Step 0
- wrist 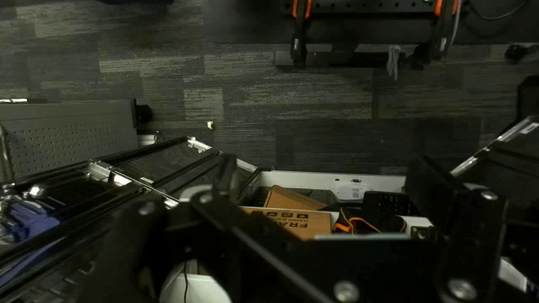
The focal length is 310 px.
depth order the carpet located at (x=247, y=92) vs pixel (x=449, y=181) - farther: the carpet located at (x=247, y=92)
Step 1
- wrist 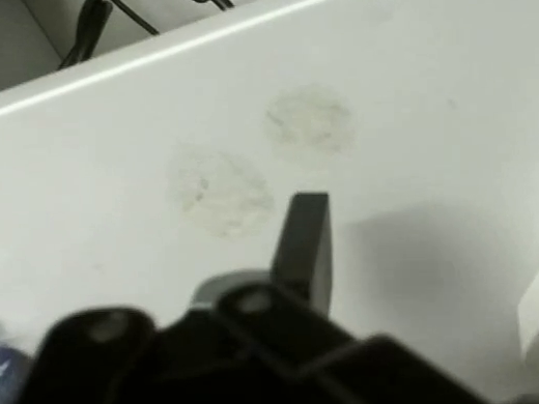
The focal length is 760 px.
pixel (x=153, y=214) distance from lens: 0.7 ft
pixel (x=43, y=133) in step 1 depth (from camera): 0.6 ft
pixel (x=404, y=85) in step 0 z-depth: 4.5 ft
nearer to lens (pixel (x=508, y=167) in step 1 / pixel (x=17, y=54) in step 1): pixel (x=508, y=167) in step 1
